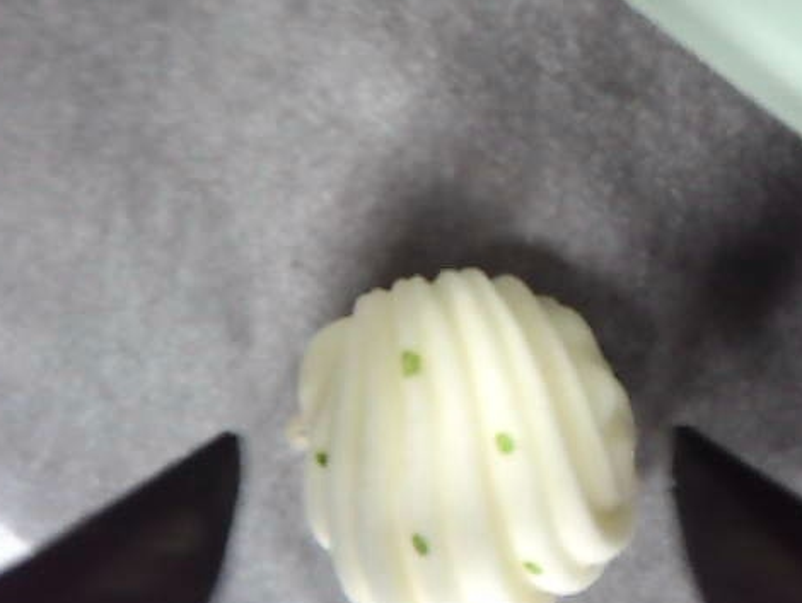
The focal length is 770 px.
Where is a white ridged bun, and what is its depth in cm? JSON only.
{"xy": [466, 453], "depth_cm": 10.2}
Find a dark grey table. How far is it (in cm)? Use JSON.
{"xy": [99, 120], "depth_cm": 13.0}
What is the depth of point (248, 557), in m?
0.148
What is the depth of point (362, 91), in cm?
12.3
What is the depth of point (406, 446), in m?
0.104
